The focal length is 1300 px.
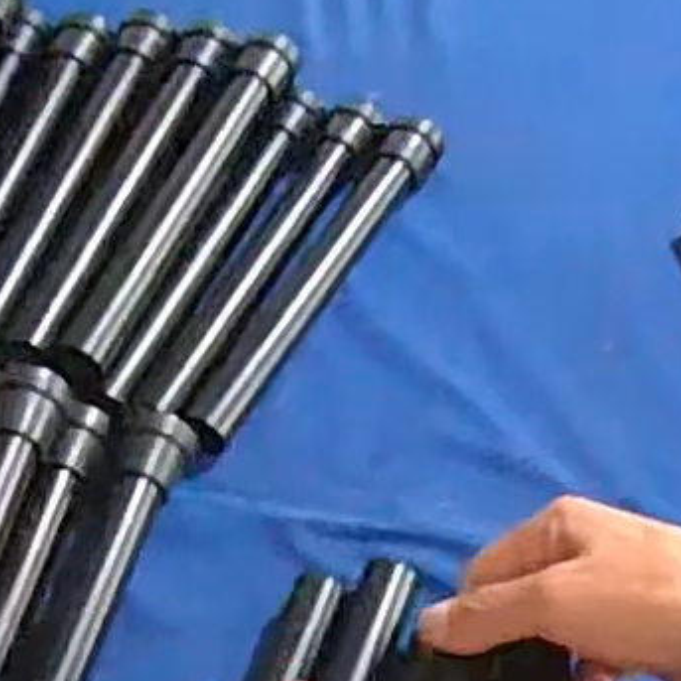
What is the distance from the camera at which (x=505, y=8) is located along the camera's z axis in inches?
34.39

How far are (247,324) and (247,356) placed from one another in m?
0.02

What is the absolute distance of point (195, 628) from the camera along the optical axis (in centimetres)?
54.8

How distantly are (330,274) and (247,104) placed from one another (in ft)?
0.36

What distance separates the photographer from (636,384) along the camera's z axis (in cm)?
66.2

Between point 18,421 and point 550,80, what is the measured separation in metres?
0.43

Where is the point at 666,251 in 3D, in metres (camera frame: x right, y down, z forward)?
(0.178, -0.049, 0.718)

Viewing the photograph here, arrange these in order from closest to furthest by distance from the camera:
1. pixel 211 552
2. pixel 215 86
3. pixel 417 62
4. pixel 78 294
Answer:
pixel 211 552 → pixel 78 294 → pixel 215 86 → pixel 417 62

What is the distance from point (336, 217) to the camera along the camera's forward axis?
2.312 ft

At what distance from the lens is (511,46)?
0.85 metres

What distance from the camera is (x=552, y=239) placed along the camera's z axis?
28.83 inches

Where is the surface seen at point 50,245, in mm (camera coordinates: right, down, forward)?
(-145, -48, 651)

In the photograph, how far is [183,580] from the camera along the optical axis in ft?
1.83

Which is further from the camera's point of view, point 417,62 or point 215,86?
point 417,62

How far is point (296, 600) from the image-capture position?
0.55 metres

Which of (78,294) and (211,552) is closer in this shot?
(211,552)

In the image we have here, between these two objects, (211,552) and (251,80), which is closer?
(211,552)

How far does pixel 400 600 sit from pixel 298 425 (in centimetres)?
11.4

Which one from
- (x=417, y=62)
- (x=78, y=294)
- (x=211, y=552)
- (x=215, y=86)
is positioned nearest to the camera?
(x=211, y=552)

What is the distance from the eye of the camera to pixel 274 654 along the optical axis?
536 millimetres

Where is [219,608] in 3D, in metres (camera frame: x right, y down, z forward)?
(-0.052, 0.115, 0.555)

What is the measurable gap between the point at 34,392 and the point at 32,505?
1.93 inches

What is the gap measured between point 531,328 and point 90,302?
0.751 ft
